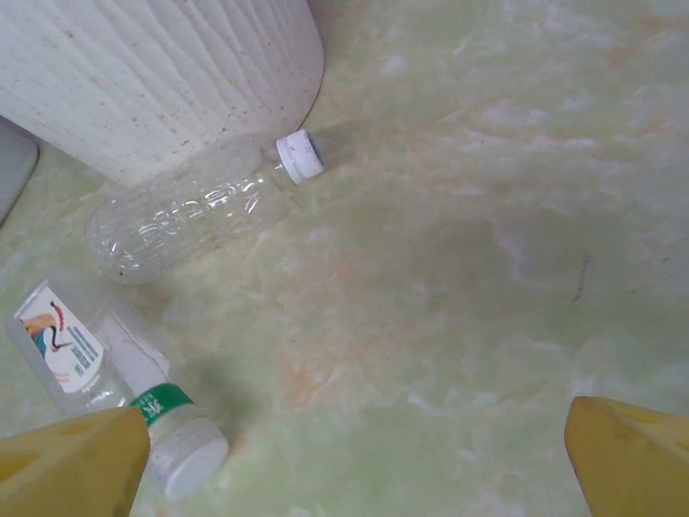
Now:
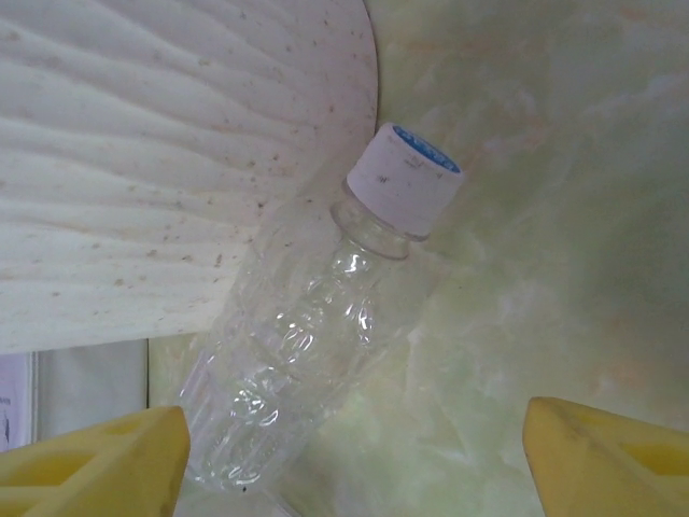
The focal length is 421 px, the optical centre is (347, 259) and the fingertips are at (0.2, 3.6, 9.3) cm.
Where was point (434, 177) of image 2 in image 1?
[312, 159]
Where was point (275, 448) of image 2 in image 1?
[152, 261]
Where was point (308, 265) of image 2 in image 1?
[241, 166]
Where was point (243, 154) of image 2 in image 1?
[233, 101]
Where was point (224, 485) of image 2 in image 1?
[112, 264]
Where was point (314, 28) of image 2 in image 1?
[295, 67]
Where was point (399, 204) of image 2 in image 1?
[294, 163]
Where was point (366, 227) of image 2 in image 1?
[275, 165]
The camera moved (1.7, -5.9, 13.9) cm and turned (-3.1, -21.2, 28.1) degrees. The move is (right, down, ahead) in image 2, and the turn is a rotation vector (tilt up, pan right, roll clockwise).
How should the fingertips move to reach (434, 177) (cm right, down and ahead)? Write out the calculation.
In image 1: (312, 159)
Lens distortion: small
Without the rotation = (312, 159) rotated by (3.1, 21.2, -28.1) degrees = (414, 124)
Disparity in y = 124 - 177 = -53 px
Pixels from centre = 124 - 259 = -135 px
Depth = (focal length * move down - pixels from centre * move ahead) / disparity = (421 * (-5.9) - (-135) * 13.9) / (-53) = (-2483.9 - (-1876.5)) / (-53) = -607.4 / (-53) = 11.5 cm
Right of the camera = (x - centre x) * depth / focal length = (434 - 347) * 11.5 / 421 = 2.4 cm
Down from the camera = (y - centre y) * depth / focal length = (177 - 259) * 11.5 / 421 = -2.2 cm
From the fingertips = (right, down, depth) - fingertips = (2.4, -2.2, 11.5) - (0.2, 3.6, 9.3) = (2.2, -5.8, 2.2) cm
Would the fingertips close on that exact spot? no
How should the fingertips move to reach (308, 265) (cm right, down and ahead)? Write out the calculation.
In image 1: (241, 166)
Lens distortion: small
Without the rotation = (241, 166) rotated by (3.1, 21.2, -28.1) degrees = (357, 169)
Disparity in y = 169 - 265 = -96 px
Pixels from centre = 169 - 259 = -90 px
Depth = (focal length * move down - pixels from centre * move ahead) / disparity = (421 * (-5.9) - (-90) * 13.9) / (-96) = (-2483.9 - (-1251)) / (-96) = -1232.9 / (-96) = 12.8 cm
Right of the camera = (x - centre x) * depth / focal length = (308 - 347) * 12.8 / 421 = -1.2 cm
Down from the camera = (y - centre y) * depth / focal length = (265 - 259) * 12.8 / 421 = 0.2 cm
From the fingertips = (right, down, depth) - fingertips = (-1.2, 0.2, 12.8) - (0.2, 3.6, 9.3) = (-1.4, -3.4, 3.5) cm
Would the fingertips close on that exact spot? no
